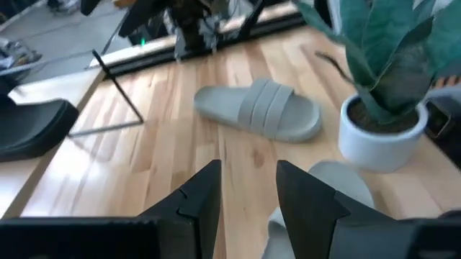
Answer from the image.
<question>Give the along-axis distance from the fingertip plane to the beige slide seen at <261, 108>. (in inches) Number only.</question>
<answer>11.1</answer>
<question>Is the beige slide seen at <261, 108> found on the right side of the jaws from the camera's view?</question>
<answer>yes</answer>
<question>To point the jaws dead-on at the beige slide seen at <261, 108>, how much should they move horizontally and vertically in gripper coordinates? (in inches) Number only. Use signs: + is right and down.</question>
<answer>1.5, 1.6</answer>
